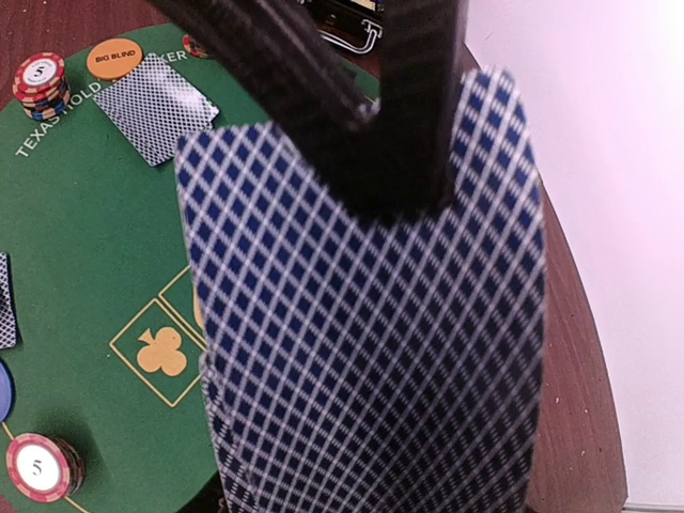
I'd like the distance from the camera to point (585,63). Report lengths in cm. About 36.9 cm.
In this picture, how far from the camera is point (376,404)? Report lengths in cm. About 6.0 cm.
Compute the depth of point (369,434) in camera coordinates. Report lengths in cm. About 6.0 cm.
